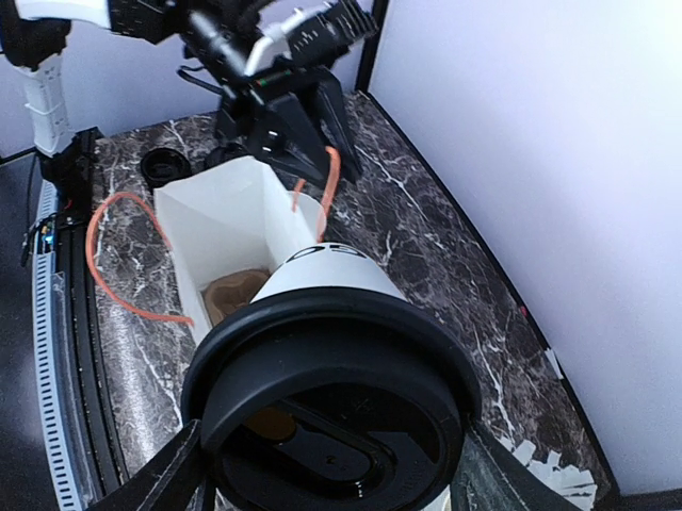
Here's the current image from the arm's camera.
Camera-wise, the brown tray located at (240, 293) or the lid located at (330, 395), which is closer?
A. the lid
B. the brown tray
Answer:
A.
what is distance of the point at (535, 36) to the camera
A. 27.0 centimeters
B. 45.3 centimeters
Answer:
B.
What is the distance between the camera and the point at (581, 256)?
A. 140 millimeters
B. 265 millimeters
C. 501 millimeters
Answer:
C.
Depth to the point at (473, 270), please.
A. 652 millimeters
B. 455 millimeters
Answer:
A.
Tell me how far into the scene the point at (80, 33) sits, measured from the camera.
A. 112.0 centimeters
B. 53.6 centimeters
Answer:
B.
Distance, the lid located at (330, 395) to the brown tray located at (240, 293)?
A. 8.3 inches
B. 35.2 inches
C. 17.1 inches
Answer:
C.
